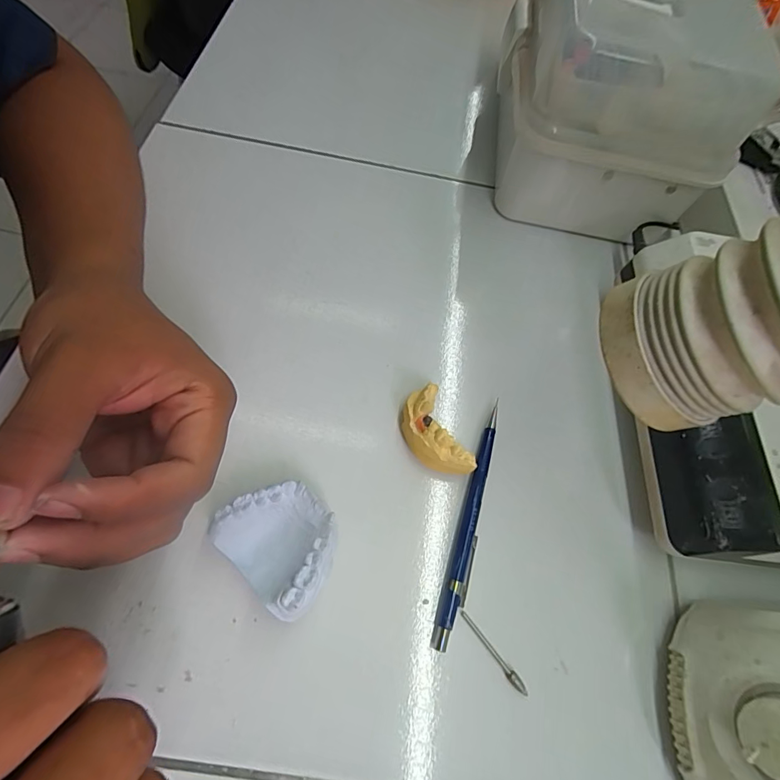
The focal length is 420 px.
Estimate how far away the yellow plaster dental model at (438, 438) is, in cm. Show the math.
Edges: (413, 391), (458, 475)
Physical size parallel to the image plane ≈ 5.5 cm
Size in the image = sqrt((458 - 413)^2 + (475 - 391)^2) = 95 px
Depth = focal length * physical size / size in the image = 420 * 5.5 / 95 = 24.3 cm
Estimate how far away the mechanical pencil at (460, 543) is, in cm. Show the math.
Edges: (497, 409), (437, 650)
Physical size parallel to the image plane ≈ 13.9 cm
Size in the image = sqrt((497 - 437)^2 + (650 - 409)^2) = 248 px
Depth = focal length * physical size / size in the image = 420 * 13.9 / 248 = 23.5 cm
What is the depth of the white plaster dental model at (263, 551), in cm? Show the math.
Edges: (225, 506), (309, 608)
Physical size parallel to the image plane ≈ 6.8 cm
Size in the image = sqrt((309 - 225)^2 + (608 - 506)^2) = 132 px
Depth = focal length * physical size / size in the image = 420 * 6.8 / 132 = 21.6 cm
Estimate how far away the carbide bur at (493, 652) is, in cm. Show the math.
Edges: (460, 613), (527, 695)
Physical size parallel to the image plane ≈ 5.3 cm
Size in the image = sqrt((527 - 460)^2 + (695 - 613)^2) = 106 px
Depth = focal length * physical size / size in the image = 420 * 5.3 / 106 = 21.0 cm
